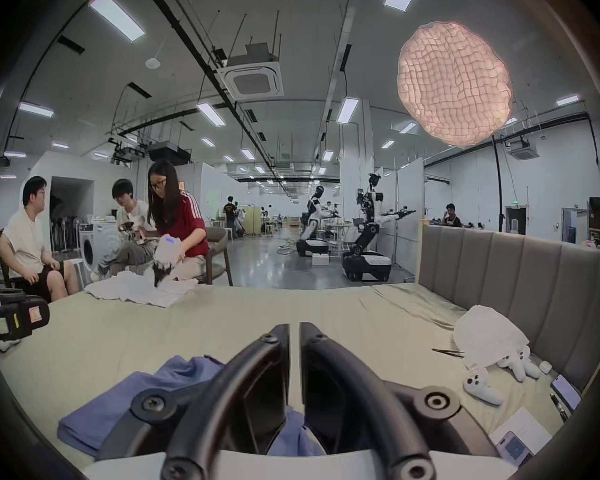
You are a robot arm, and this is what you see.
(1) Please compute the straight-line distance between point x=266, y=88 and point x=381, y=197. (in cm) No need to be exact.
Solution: Estimated: 275 centimeters.
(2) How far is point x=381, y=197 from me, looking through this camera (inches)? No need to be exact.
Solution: 92 inches from the camera.
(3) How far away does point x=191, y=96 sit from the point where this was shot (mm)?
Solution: I'd estimate 3920 millimeters.
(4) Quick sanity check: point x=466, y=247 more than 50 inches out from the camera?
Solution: No.
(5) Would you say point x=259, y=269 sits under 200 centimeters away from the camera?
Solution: No.
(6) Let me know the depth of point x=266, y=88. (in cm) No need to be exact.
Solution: It's 273 centimeters away.
